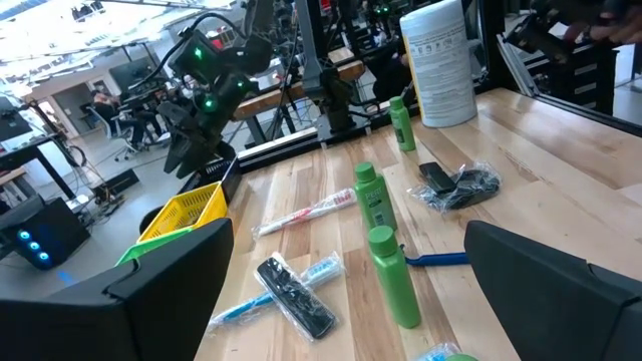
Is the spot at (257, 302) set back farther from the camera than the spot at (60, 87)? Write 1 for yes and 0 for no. 0
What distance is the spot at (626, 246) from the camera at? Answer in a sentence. The distance from the camera to the spot at (626, 246) is 28.9 cm.
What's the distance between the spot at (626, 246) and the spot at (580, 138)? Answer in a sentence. The spot at (626, 246) and the spot at (580, 138) are 22.3 cm apart.
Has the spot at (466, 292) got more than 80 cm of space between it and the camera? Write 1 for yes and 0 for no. 0
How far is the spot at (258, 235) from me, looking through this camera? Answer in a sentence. Looking through the camera, the spot at (258, 235) is about 52.7 cm away.
